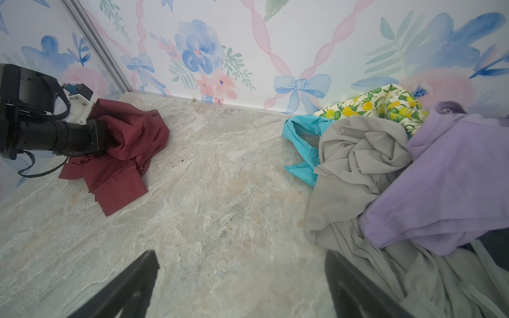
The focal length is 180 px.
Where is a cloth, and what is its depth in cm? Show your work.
Position in the image: (112, 172)
Endpoints: (95, 198), (139, 110)
Size in pixels = sqrt((139 - 95)^2 + (198 - 110)^2) = 98 px
True size: about 22.3 cm
Distance from the camera = focal length * true size / size in pixels = 180 * 22.3 / 98 = 41.0 cm
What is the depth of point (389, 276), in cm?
23.3
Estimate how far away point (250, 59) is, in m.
0.477
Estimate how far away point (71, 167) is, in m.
0.447
